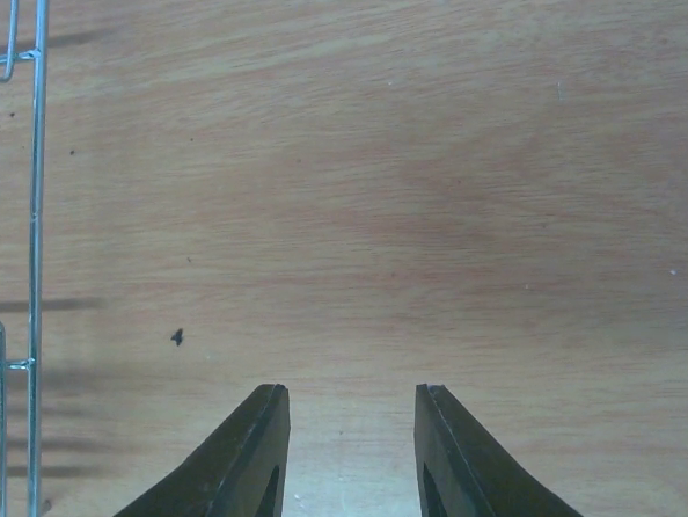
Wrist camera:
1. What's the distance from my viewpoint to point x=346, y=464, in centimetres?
15.8 cm.
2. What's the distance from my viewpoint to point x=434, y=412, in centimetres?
7.9 cm.
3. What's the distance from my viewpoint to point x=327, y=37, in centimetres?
16.8 cm.
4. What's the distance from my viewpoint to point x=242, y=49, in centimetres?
17.4 cm.
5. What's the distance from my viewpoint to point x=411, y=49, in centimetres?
16.1 cm.
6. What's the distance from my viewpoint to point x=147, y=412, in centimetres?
17.4 cm.
